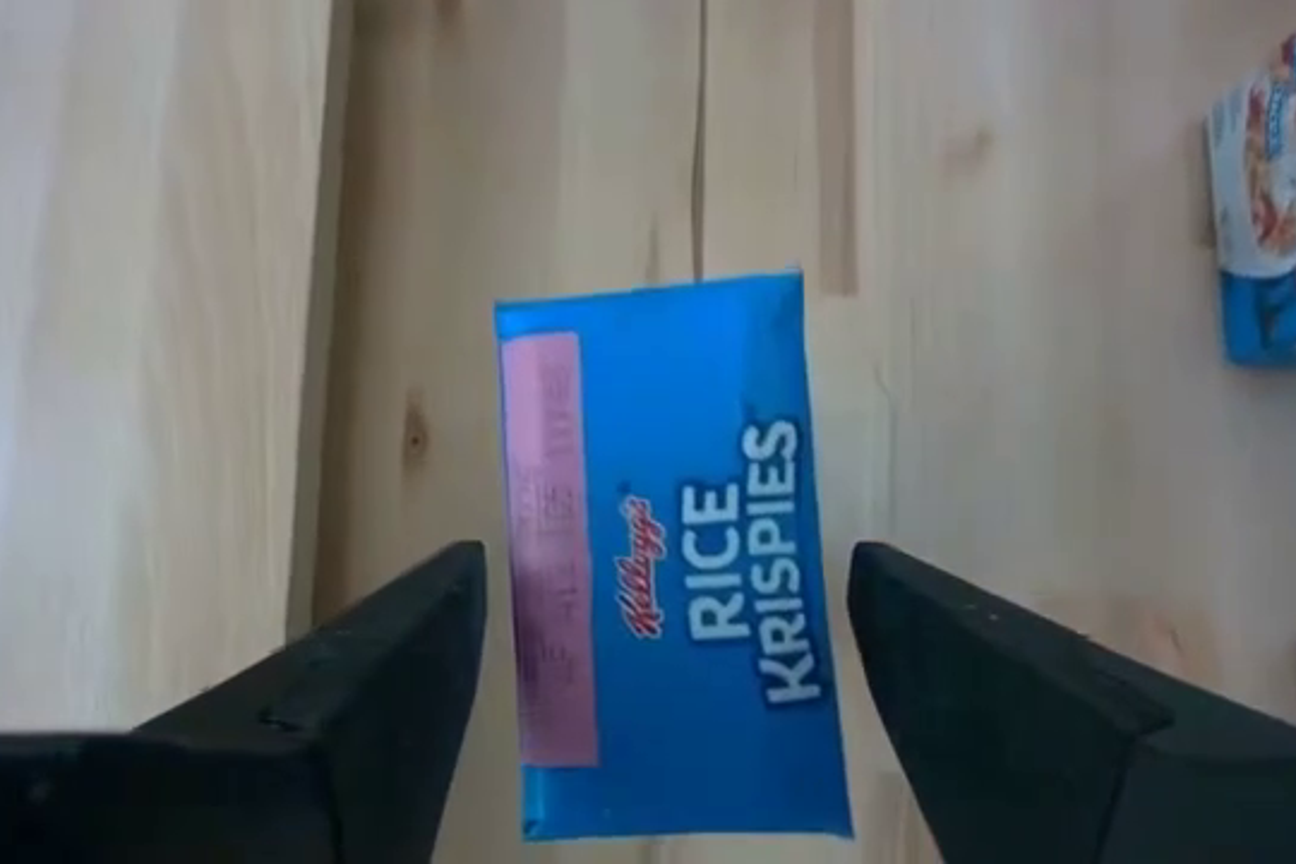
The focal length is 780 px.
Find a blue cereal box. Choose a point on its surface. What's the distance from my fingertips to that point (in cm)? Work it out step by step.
Where the fingertips would meet: pixel (671, 575), depth ≈ 11.0 cm
Blue cereal box: pixel (680, 742), depth ≈ 9.1 cm
Forward = object depth - fingertip depth = 9.1 - 11.0 = -1.9 cm
Right of the fingertips ≈ -0.1 cm
Down from the fingertips ≈ 1.7 cm
Straight-line distance = √(forward² + right² + down²) = √((-1.9)² + (-0.1)² + 1.7²) = 2.6 cm
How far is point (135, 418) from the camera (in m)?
0.20
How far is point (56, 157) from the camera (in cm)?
21.0
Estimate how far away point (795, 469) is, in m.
0.09
